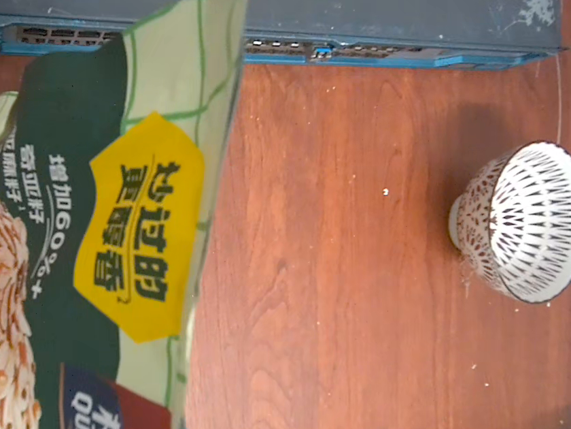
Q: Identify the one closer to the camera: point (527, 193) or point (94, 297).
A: point (94, 297)
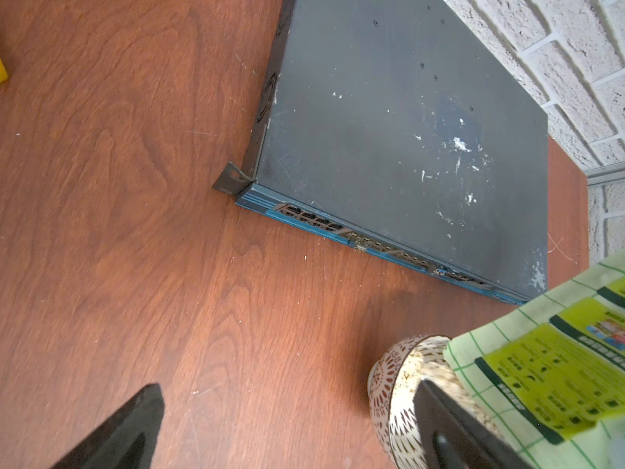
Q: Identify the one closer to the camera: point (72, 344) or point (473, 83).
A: point (72, 344)
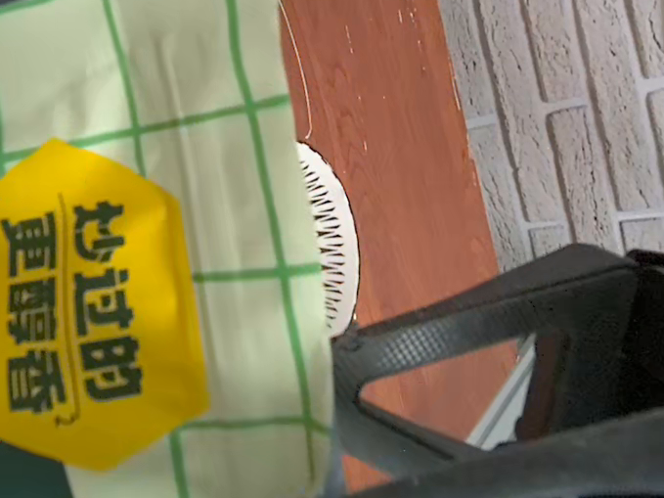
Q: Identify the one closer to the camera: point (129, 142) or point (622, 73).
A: point (129, 142)
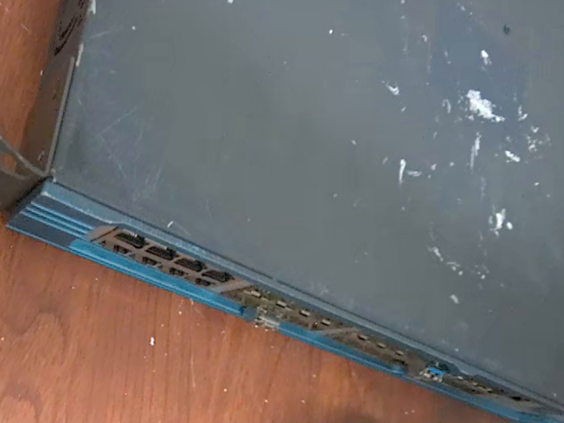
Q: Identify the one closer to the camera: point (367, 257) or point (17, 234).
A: point (17, 234)
